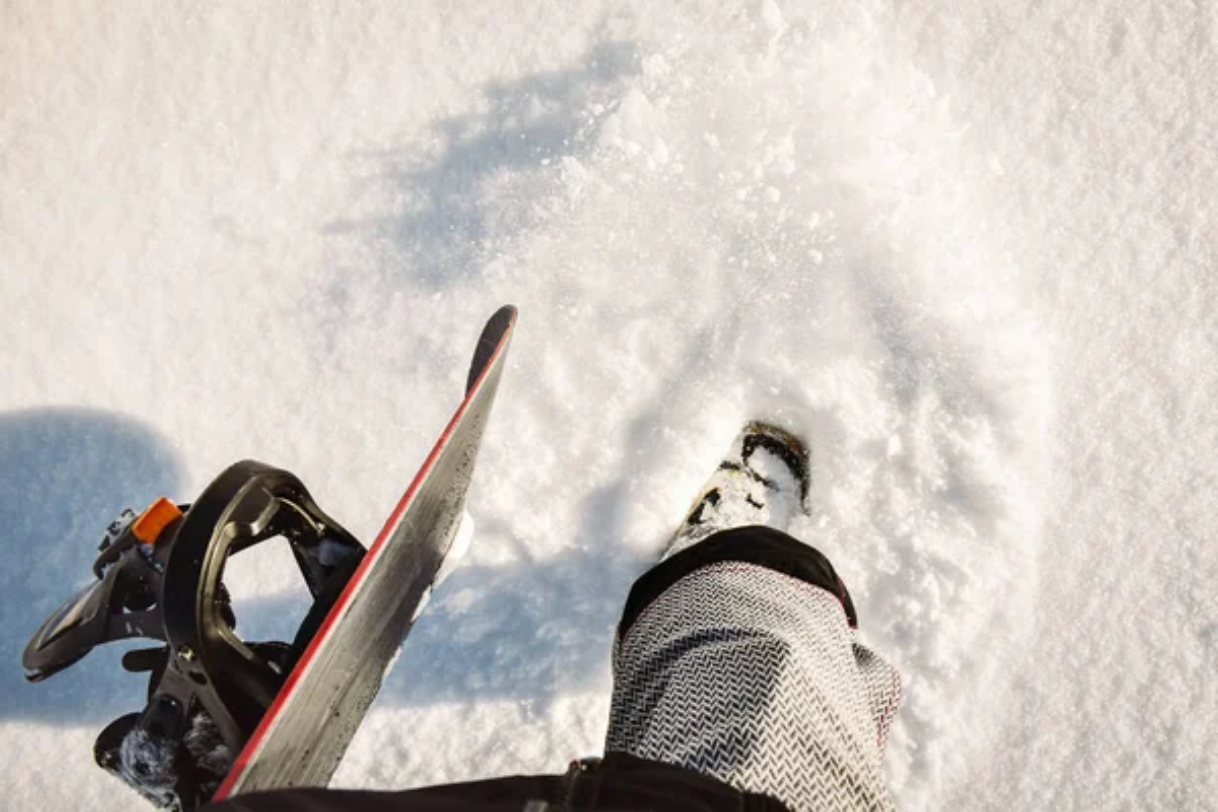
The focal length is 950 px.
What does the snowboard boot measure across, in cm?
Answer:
9.2 cm
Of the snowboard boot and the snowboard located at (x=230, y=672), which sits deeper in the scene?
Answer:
the snowboard boot
